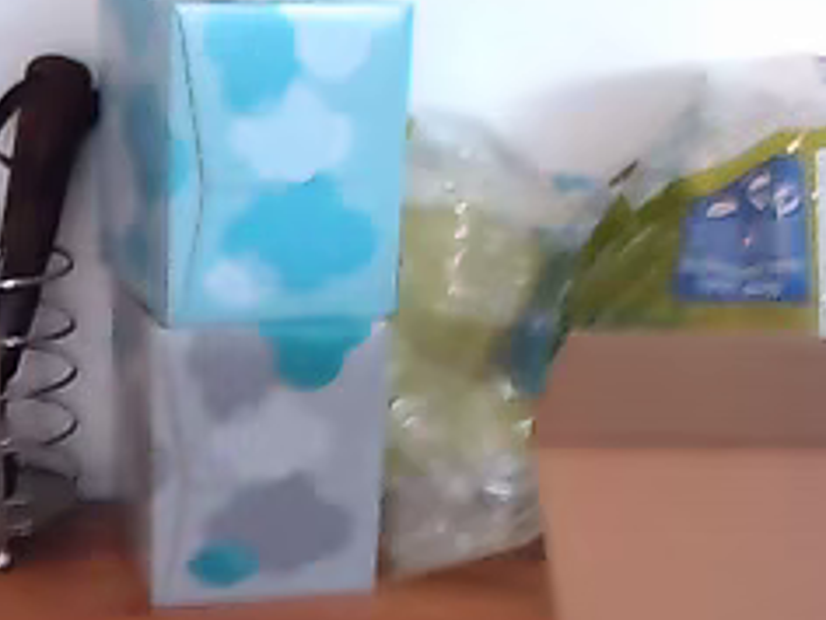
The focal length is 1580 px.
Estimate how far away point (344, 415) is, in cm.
65.1
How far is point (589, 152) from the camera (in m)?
0.723
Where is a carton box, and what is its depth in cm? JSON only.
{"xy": [253, 117], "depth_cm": 59.4}
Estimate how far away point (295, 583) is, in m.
0.677
